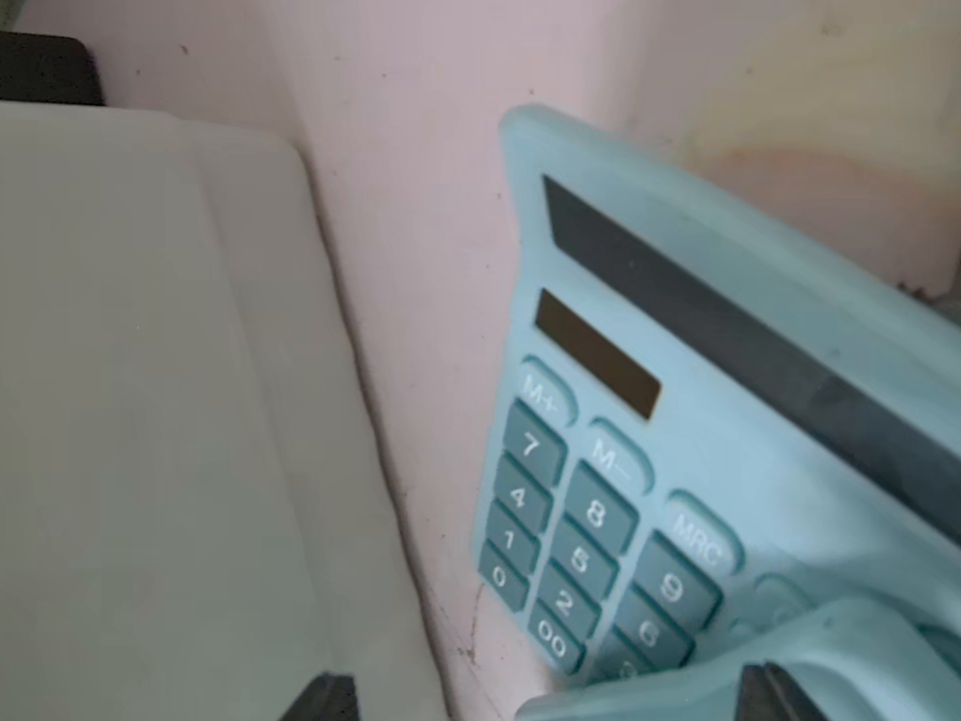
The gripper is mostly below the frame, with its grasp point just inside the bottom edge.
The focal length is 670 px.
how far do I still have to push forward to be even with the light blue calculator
around 0.9 in
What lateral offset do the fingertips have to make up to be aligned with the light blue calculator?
1.7 in right
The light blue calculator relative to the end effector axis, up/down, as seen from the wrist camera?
0.4 in up
